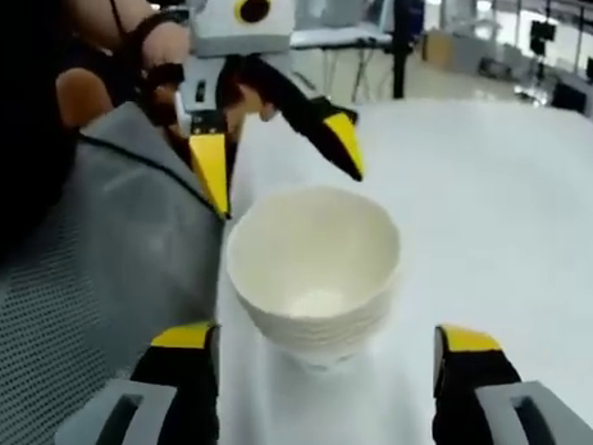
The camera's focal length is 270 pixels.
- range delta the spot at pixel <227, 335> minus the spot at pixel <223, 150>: 1.9 inches
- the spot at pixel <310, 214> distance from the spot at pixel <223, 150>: 2.5 inches
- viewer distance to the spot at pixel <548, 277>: 7.0 inches
